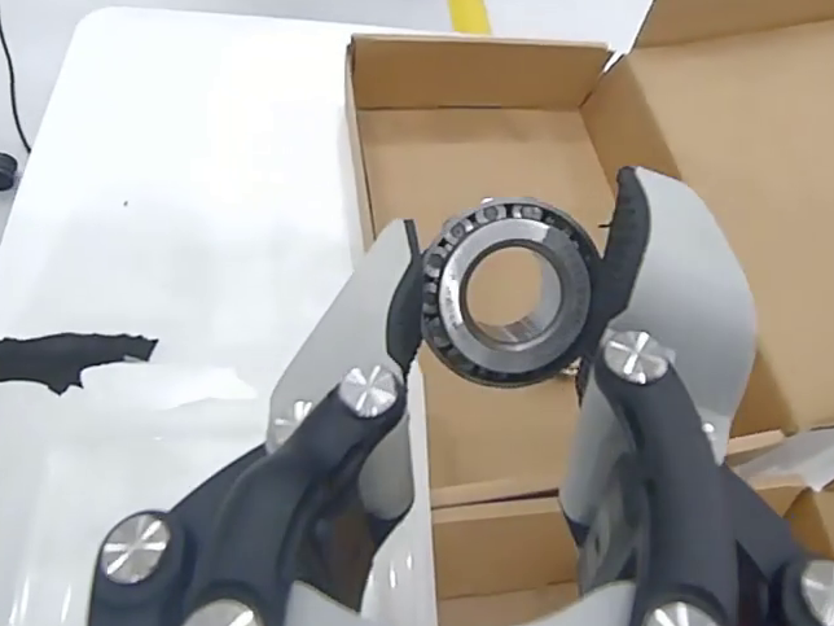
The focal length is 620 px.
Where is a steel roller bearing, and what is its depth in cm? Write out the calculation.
Pixel: (538, 346)
Edge pixels: (510, 198), (510, 385)
Size in pixels = 385 - 198 = 187 px
Physical size: about 3.7 cm
Distance = focal length * physical size / size in pixels = 620 * 3.7 / 187 = 12.3 cm
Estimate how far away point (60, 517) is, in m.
0.300
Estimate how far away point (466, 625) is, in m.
0.308
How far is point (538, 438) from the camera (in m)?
0.368
